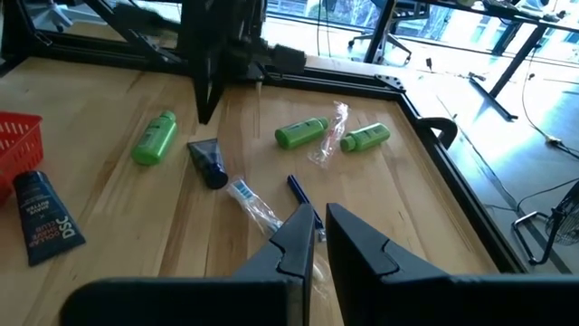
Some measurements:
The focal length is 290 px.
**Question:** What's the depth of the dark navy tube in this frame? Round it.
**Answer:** 39 centimetres

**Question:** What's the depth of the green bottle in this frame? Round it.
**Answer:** 40 centimetres

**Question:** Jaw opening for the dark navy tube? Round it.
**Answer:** 4 centimetres

